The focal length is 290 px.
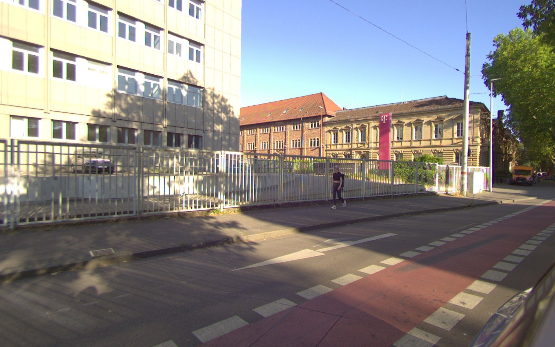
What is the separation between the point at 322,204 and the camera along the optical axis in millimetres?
11876

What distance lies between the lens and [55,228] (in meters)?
6.48

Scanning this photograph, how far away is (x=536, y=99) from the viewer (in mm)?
35653

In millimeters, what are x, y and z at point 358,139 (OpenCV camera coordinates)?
(14653, -5125, 49978)

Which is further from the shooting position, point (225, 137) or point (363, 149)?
point (363, 149)

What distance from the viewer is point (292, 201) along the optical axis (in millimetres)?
11194

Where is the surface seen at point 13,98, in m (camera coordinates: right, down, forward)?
(-18.57, -4.93, 20.50)

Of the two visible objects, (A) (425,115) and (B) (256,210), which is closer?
(B) (256,210)

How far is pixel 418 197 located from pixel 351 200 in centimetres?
459

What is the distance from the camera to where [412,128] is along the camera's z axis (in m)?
43.9

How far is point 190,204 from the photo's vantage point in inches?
410

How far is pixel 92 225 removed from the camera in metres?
6.91

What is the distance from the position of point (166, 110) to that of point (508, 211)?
2762 centimetres

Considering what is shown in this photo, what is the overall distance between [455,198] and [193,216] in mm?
14476

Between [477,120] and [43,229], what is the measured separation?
46007mm

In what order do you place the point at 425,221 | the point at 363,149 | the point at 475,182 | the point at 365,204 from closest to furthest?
the point at 425,221 < the point at 365,204 < the point at 475,182 < the point at 363,149

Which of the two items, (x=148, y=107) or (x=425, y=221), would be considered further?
(x=148, y=107)

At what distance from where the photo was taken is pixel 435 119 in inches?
1638

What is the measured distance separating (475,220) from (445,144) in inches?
1425

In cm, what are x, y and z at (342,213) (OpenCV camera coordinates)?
(238, 145, 992)

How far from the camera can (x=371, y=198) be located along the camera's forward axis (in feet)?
45.9

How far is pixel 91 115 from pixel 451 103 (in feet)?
145

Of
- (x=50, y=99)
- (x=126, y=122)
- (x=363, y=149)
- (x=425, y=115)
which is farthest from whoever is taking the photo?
(x=363, y=149)
